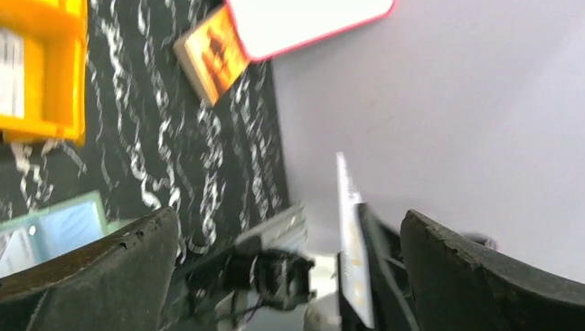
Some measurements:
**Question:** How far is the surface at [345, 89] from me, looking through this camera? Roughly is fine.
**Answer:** About 78 centimetres

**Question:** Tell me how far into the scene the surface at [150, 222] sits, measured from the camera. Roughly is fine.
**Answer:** About 12 centimetres

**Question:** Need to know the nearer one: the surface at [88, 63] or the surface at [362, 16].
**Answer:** The surface at [88, 63]

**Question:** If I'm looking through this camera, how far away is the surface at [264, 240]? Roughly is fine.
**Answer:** About 75 centimetres

